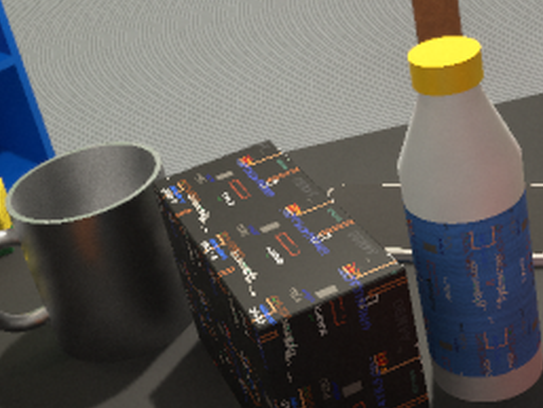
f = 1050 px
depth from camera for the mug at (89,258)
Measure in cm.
54.5
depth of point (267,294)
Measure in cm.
42.3
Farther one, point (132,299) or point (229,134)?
point (229,134)
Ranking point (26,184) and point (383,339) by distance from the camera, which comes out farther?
point (26,184)
